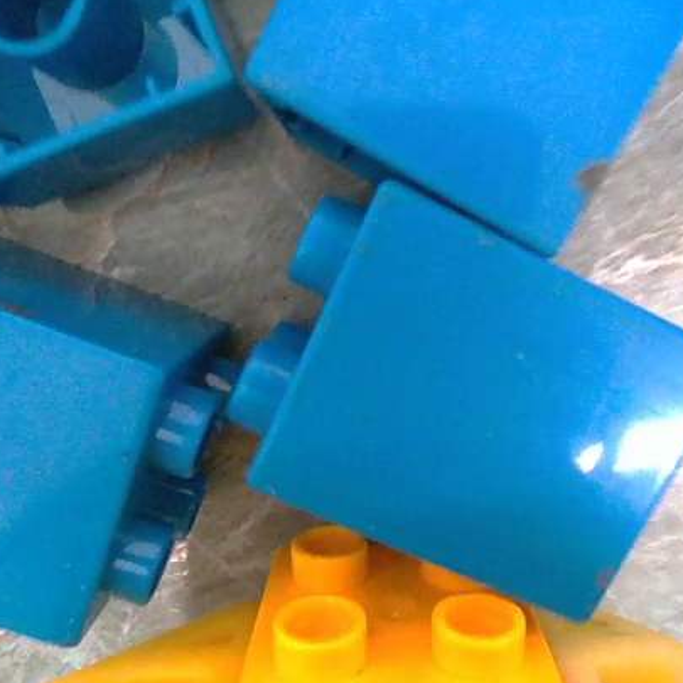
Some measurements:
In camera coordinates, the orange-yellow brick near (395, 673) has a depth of 2.4 in.
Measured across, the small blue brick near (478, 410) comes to 1.5 in.
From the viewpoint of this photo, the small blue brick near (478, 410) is 2.5 in away.
